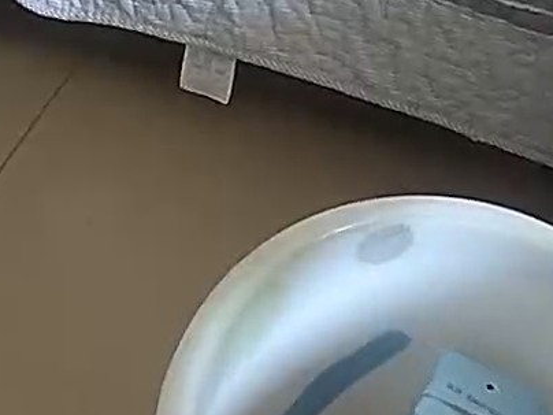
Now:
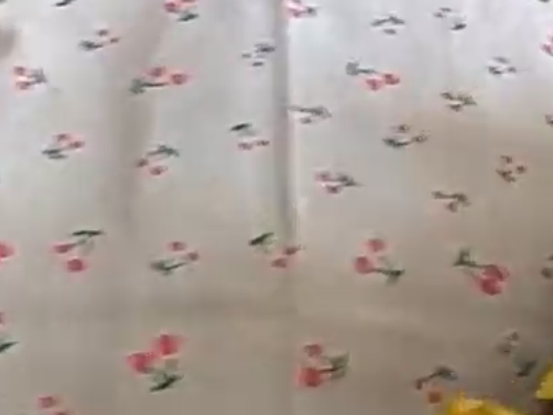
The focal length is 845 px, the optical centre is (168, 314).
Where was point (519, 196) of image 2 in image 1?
out of view
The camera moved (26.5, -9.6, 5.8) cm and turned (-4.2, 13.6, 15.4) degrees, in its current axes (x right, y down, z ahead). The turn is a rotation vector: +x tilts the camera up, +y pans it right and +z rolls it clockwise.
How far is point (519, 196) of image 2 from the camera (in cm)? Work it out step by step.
Match in image 1: out of view, so can't triangulate
Depth ≈ 27.2 cm
